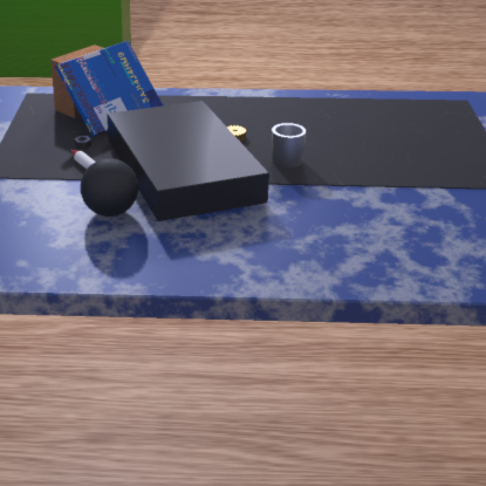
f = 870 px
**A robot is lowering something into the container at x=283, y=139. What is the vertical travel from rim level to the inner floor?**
approximately 1.6 in

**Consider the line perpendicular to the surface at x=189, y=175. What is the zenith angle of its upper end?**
approximately 0°

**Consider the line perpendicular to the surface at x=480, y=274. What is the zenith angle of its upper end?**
approximately 0°

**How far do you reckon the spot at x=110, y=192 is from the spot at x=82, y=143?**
approximately 8.2 in

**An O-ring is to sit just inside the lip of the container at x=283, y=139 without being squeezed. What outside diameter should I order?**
approximately 1.4 in

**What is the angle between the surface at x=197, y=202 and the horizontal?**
approximately 90°

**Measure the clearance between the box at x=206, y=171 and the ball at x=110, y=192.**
approximately 0.5 in

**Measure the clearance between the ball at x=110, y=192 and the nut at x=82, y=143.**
approximately 5.5 in

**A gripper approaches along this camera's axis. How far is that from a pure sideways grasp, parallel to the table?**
approximately 32°

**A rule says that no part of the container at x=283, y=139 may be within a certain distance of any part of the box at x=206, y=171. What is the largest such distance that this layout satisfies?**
approximately 1.8 in

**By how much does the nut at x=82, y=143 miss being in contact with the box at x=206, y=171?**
approximately 1.0 in

